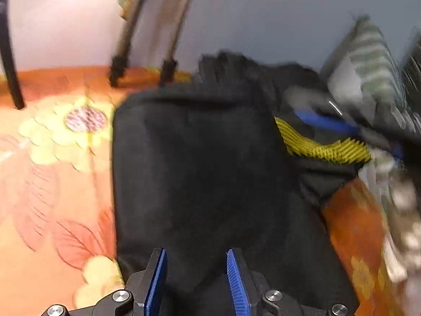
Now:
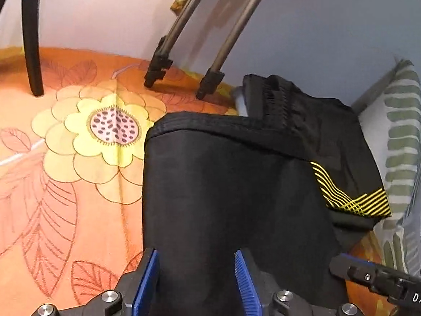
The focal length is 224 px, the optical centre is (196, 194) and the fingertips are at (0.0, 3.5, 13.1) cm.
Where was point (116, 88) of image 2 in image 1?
[86, 92]
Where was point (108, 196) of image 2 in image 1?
[82, 170]
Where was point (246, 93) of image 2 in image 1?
[202, 74]
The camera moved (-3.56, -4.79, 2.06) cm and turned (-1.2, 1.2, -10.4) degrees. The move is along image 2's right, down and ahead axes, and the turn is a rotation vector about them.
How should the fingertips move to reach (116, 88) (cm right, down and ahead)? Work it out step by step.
Match in image 1: (86, 92)
Lens distortion: too large to triangulate
Depth by eye ~ 24.0 cm
Right of the camera ~ -9.8 cm
Down from the camera ~ -13.0 cm
Offset = (right, down, depth) - fingertips = (-9.8, -13.0, 24.0) - (0.0, 3.5, 13.1) = (-9.8, -16.5, 10.9) cm
Is that point where the fingertips would close? no
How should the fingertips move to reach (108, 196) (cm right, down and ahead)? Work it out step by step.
Match in image 1: (82, 170)
Lens distortion: too large to triangulate
Depth by eye ~ 16.8 cm
Right of the camera ~ -7.0 cm
Down from the camera ~ 0.2 cm
Offset = (right, down, depth) - fingertips = (-7.0, 0.2, 16.8) - (0.0, 3.5, 13.1) = (-7.0, -3.3, 3.7) cm
Is that point where the fingertips would close? no
